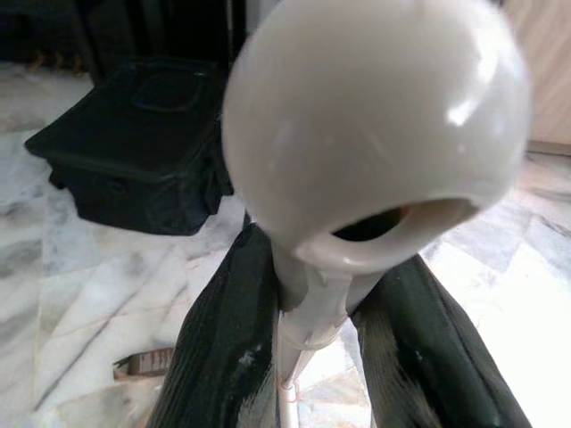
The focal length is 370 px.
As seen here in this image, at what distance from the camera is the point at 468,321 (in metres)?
0.065

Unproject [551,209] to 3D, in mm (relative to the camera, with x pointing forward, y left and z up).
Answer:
(1185, -860, 12)

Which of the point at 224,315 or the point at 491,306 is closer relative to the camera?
the point at 224,315

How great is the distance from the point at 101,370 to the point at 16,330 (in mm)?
222

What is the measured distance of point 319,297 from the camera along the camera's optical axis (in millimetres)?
70

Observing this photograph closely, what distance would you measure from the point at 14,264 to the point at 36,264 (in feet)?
0.164

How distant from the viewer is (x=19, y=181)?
1.053m

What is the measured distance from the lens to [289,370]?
133 mm

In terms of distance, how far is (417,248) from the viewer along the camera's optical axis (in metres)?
0.063

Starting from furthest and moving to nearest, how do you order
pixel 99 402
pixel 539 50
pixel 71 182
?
pixel 539 50 > pixel 71 182 > pixel 99 402

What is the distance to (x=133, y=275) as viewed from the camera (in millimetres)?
895

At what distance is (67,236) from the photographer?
947 mm

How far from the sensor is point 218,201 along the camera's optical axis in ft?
3.366

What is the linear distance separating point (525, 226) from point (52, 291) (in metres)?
1.336

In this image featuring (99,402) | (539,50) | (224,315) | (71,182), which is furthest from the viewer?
(539,50)

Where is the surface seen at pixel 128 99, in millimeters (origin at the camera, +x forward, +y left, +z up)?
(962, 429, 303)

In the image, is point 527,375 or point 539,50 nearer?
point 527,375

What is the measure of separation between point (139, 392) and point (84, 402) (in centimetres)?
10.6

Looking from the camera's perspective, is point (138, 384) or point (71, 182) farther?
point (71, 182)

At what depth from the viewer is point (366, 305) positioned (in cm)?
7.4

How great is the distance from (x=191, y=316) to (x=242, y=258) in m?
0.014

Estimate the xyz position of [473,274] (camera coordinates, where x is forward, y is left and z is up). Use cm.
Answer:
(99.0, -50.3, -16.9)

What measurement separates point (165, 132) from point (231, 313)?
0.909m
